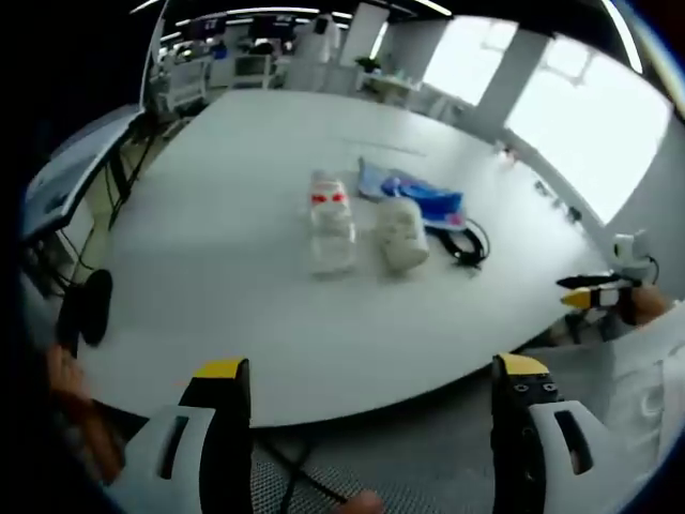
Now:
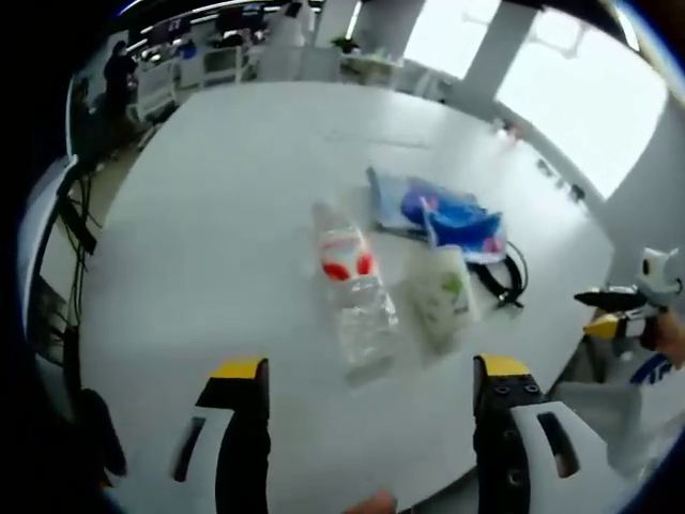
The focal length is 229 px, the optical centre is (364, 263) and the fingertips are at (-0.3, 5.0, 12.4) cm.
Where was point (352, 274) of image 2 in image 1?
[328, 200]
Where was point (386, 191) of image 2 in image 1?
[370, 173]
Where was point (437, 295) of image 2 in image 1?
[394, 226]
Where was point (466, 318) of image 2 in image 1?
[414, 244]
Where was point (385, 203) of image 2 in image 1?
[367, 179]
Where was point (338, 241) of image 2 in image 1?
[323, 184]
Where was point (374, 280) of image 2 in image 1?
[343, 207]
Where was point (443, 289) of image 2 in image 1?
[399, 222]
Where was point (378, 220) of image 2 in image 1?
[359, 188]
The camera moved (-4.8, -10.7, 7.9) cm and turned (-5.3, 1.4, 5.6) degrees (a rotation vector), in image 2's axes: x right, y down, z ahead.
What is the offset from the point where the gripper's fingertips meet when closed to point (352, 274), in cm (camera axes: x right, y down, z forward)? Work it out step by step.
Same point in image 1: (328, 200)
Lens distortion: small
With the camera's turn undone = (328, 200) rotated by (5.3, -1.4, -5.6) degrees = (314, 181)
Disparity in y = 181 − 274 = -93 px
Pixels from centre = 181 − 263 = -82 px
Depth = (focal length × move down − pixels from centre × move ahead) / disparity = (229 × (-10.7) − (-82) × 7.9) / (-93) = (-2450.3 − (-647.8)) / (-93) = -1802.5 / (-93) = 19.4 cm
Right of the camera = (x − centre x) × depth / focal length = (352 − 364) × 19.4 / 229 = -1.0 cm
Down from the camera = (y − centre y) × depth / focal length = (274 − 263) × 19.4 / 229 = 0.9 cm
Offset = (right, down, depth) − fingertips = (-1.0, 0.9, 19.4) − (-0.3, 5.0, 12.4) = (-0.7, -4.1, 7.0) cm
Would the fingertips close on that exact spot? no
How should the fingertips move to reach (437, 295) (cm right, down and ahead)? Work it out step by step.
Same point in image 1: (394, 226)
Lens distortion: small
With the camera's turn undone = (394, 226) rotated by (5.3, -1.4, -5.6) degrees = (384, 201)
Disparity in y = 201 − 295 = -94 px
Pixels from centre = 201 − 263 = -62 px
Depth = (focal length × move down − pixels from centre × move ahead) / disparity = (229 × (-10.7) − (-62) × 7.9) / (-94) = (-2450.3 − (-489.8)) / (-94) = -1960.5 / (-94) = 20.9 cm
Right of the camera ≈ 6.9 cm
Down from the camera ≈ 3.0 cm
Offset = (right, down, depth) − fingertips = (6.9, 3.0, 20.9) − (-0.3, 5.0, 12.4) = (7.2, -2.0, 8.5) cm
Would the fingertips close on that exact spot? no
